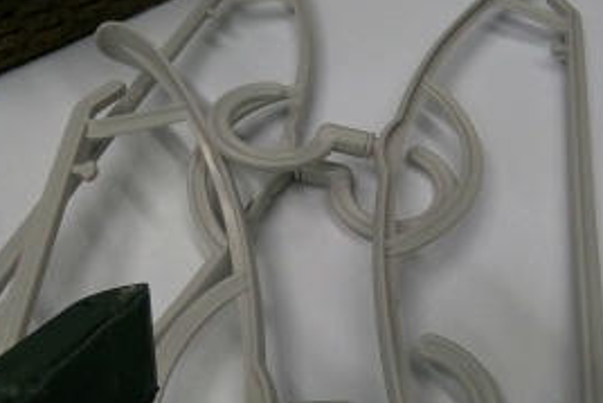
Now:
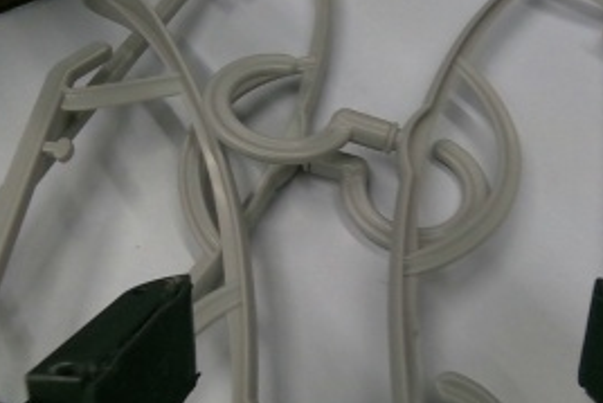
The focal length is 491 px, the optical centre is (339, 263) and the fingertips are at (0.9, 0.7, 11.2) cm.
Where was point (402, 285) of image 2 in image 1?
[384, 265]
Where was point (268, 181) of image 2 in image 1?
[266, 188]
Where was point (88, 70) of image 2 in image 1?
[107, 105]
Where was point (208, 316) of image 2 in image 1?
[221, 299]
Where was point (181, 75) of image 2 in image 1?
[186, 103]
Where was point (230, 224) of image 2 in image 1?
[235, 224]
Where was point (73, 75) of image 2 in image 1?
[94, 109]
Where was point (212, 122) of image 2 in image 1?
[215, 140]
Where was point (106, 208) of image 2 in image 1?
[125, 222]
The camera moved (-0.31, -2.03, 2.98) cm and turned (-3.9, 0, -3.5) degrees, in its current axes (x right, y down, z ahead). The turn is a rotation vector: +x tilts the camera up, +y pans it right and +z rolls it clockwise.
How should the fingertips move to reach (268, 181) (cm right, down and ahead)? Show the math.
Same point in image 1: (266, 188)
Lens distortion: small
With the camera's turn undone = (266, 188) rotated by (3.9, 0, 3.5) degrees = (271, 149)
Parallax in y = 149 - 181 = -32 px
Pixels from centre = 149 - 263 = -114 px
Depth = (focal length * move down - pixels from centre * move ahead) / parallax = (491 * (-2.03) - (-114) * 2.98) / (-32) = (-996.73 - (-339.72)) / (-32) = -657.01 / (-32) = 20.5 cm
Right of the camera = (x - centre x) * depth / focal length = (268 - 339) * 20.5 / 491 = -3.0 cm
Down from the camera = (y - centre y) * depth / focal length = (181 - 263) * 20.5 / 491 = -3.4 cm
From the fingertips = (right, down, depth) - fingertips = (-3.0, -3.4, 20.5) - (0.9, 0.7, 11.2) = (-3.9, -4.1, 9.3) cm
If I closed now, would that point be between the fingertips? no
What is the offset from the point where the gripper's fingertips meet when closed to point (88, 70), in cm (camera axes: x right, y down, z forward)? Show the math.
Same point in image 1: (107, 105)
Lens distortion: small
With the camera's turn undone = (107, 105) rotated by (3.9, 0, 3.5) degrees = (112, 53)
Parallax in x = 112 - 88 = 24 px
Pixels from centre = 112 - 339 = -227 px
Depth = (focal length * move right - pixels from centre * move ahead) / parallax = (491 * (-0.31) - (-227) * 2.98) / 24 = (-152.21 - (-676.46)) / 24 = 524.25 / 24 = 21.8 cm
Right of the camera = (x - centre x) * depth / focal length = (88 - 339) * 21.8 / 491 = -11.1 cm
Down from the camera = (y - centre y) * depth / focal length = (70 - 263) * 21.8 / 491 = -8.6 cm
From the fingertips = (right, down, depth) - fingertips = (-11.1, -8.6, 21.8) - (0.9, 0.7, 11.2) = (-12.0, -9.3, 10.6) cm
If I closed now, would that point be between the fingertips? no
